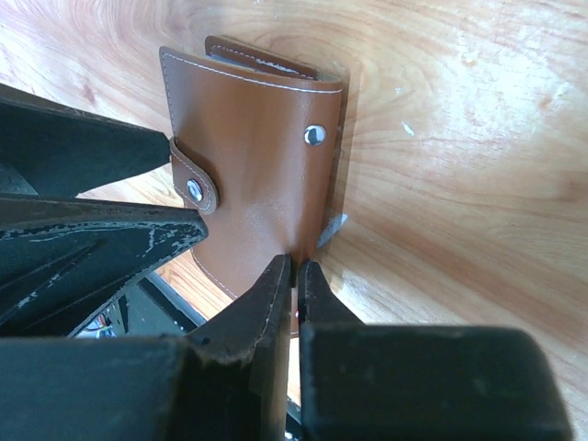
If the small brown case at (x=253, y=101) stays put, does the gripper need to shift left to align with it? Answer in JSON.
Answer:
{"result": true}
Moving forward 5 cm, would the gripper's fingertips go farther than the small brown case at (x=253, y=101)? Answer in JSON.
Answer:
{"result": true}
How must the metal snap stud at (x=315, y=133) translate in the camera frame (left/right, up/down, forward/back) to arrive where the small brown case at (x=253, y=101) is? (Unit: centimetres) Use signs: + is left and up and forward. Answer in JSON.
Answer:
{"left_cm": 2.0, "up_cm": 1.2, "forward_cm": 0.8}
